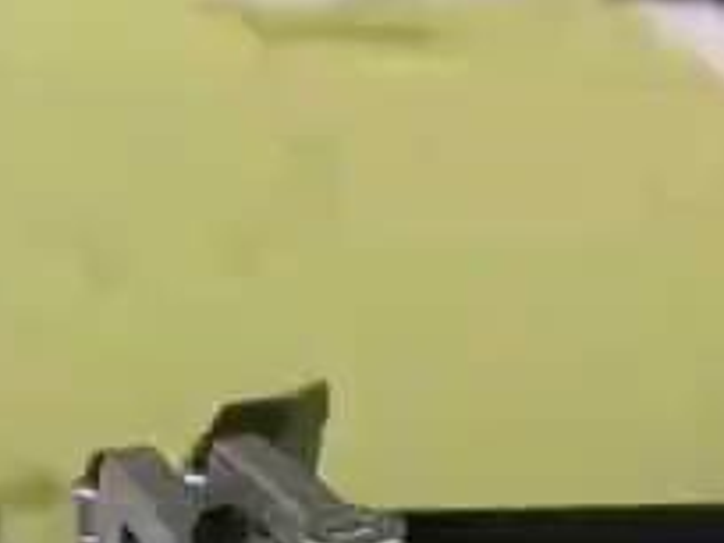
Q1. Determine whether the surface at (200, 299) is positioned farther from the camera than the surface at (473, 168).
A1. No

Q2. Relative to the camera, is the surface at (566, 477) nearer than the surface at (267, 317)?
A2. Yes

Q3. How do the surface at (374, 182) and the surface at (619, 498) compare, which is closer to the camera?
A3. The surface at (619, 498)

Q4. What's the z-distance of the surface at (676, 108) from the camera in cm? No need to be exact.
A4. ~55cm

